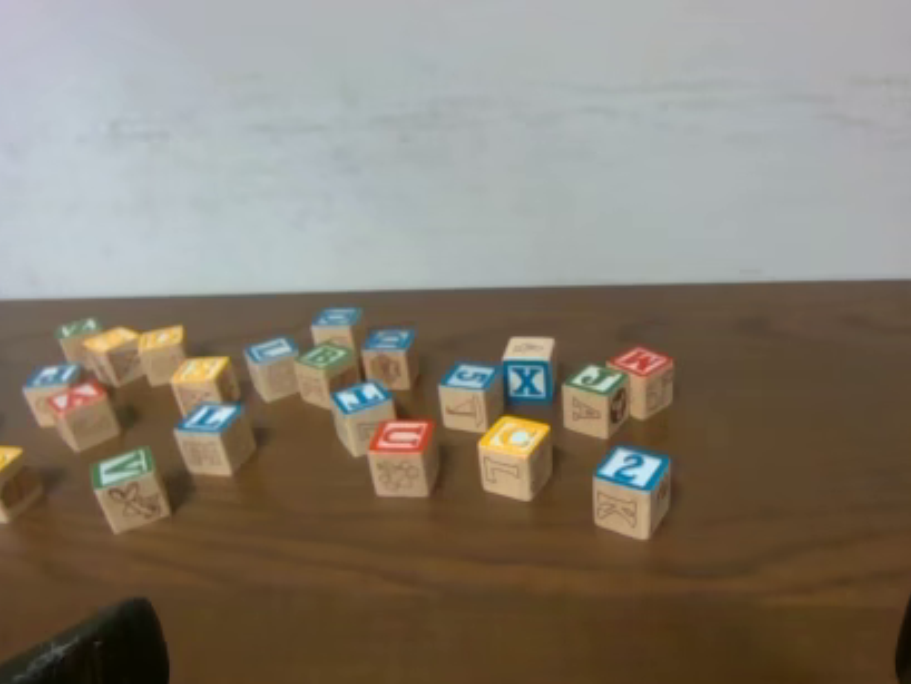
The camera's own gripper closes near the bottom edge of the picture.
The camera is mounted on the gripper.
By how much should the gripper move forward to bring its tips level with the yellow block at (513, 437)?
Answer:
26.0 centimetres
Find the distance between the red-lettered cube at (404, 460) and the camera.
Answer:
37.6 centimetres
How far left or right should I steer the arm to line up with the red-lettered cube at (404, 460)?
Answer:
Left 6.1 centimetres
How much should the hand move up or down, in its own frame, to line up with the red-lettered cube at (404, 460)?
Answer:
Down 11.4 centimetres
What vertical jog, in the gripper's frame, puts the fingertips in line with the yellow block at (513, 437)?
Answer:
Down 10.3 centimetres
